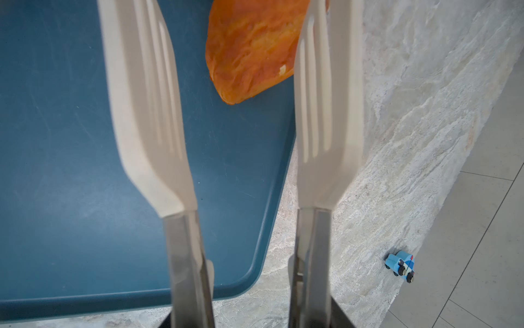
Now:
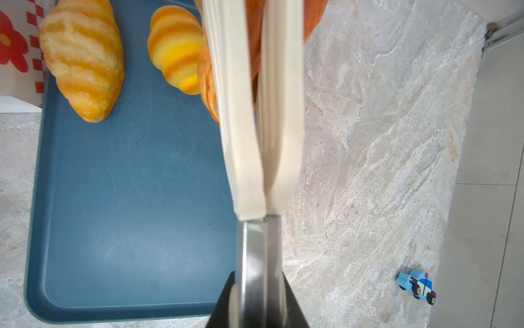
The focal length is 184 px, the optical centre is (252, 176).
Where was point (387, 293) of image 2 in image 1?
[373, 272]
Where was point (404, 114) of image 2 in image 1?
[445, 86]
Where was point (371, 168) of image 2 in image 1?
[395, 146]
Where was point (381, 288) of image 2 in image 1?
[370, 267]
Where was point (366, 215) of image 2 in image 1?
[376, 197]
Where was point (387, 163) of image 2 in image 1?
[411, 142]
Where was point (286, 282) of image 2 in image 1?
moved
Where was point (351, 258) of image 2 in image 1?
[351, 240]
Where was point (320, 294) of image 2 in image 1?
hidden
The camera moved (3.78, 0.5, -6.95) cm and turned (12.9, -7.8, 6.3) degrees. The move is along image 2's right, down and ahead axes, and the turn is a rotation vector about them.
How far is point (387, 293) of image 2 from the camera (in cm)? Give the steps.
In image 1: (373, 272)
Lens distortion: small, but non-square pixels can throw off triangulation
Depth by eye ~ 32.3 cm
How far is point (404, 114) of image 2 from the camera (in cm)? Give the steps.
In image 1: (445, 86)
Lens distortion: small, but non-square pixels can throw off triangulation
Depth by eye ~ 32.9 cm
